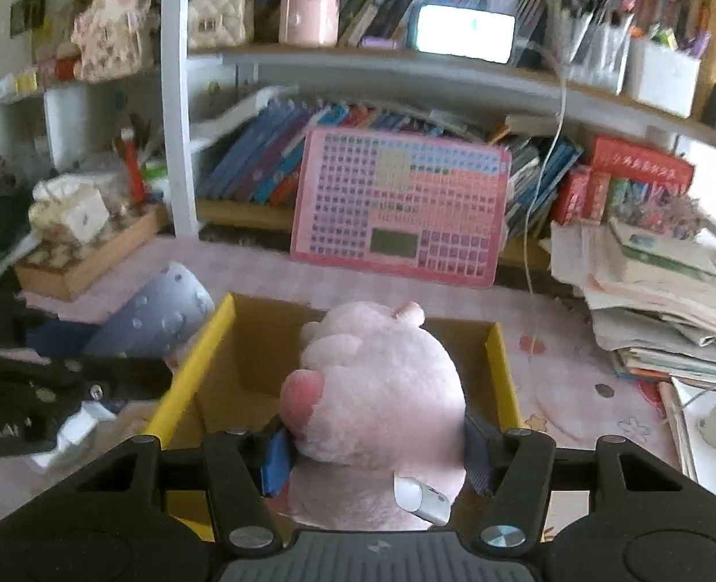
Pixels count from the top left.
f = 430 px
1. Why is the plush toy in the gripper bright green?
It's actually pink, not green.
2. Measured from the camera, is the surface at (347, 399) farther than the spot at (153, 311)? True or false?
False
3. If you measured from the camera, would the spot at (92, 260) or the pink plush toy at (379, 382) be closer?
The pink plush toy
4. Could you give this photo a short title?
Gripper holding a plush over a box
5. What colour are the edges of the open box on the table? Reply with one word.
Yellow
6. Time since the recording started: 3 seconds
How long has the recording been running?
The recording has been running for 3 seconds.
